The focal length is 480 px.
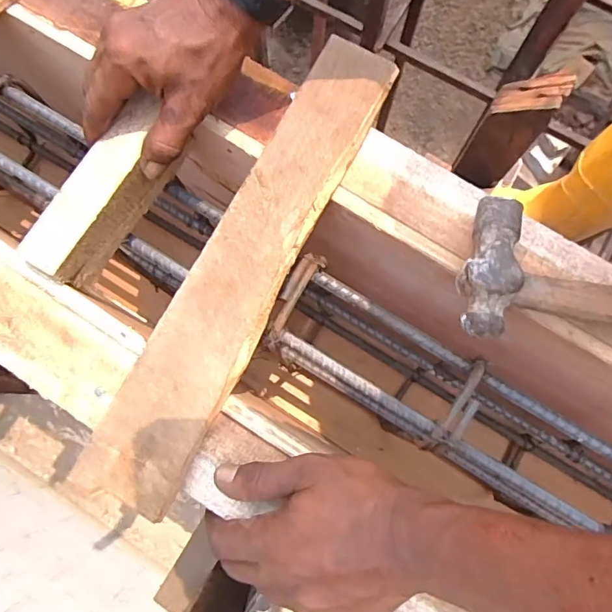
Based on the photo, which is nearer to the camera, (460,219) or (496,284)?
(496,284)

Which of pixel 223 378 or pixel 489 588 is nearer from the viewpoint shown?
pixel 489 588

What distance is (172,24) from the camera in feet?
0.97

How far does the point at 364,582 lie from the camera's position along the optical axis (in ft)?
0.90

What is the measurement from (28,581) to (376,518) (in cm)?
248.7

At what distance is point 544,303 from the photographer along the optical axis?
31.7cm

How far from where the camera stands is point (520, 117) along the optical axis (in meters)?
0.53

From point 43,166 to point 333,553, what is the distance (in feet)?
2.05

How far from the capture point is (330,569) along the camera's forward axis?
272mm

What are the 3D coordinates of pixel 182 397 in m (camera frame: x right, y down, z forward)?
(-0.079, 0.058, 0.310)

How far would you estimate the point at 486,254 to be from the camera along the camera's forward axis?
1.037ft

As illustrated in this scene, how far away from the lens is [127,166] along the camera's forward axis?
347mm

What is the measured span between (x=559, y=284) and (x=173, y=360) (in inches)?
10.21

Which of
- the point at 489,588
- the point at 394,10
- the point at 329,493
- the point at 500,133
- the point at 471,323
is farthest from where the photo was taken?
the point at 394,10

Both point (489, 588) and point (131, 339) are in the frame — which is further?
point (131, 339)

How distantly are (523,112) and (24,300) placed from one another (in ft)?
1.71

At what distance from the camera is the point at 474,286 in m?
0.31

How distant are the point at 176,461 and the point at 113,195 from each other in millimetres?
190

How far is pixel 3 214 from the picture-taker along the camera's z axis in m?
0.66

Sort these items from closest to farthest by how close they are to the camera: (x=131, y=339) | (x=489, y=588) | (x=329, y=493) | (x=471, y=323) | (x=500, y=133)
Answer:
(x=489, y=588) → (x=329, y=493) → (x=471, y=323) → (x=131, y=339) → (x=500, y=133)

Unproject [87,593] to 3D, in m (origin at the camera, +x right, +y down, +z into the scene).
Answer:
(-1.003, 1.322, 2.234)

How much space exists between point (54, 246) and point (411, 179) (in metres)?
0.26

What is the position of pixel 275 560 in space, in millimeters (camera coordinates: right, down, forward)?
(-17, 147, 281)
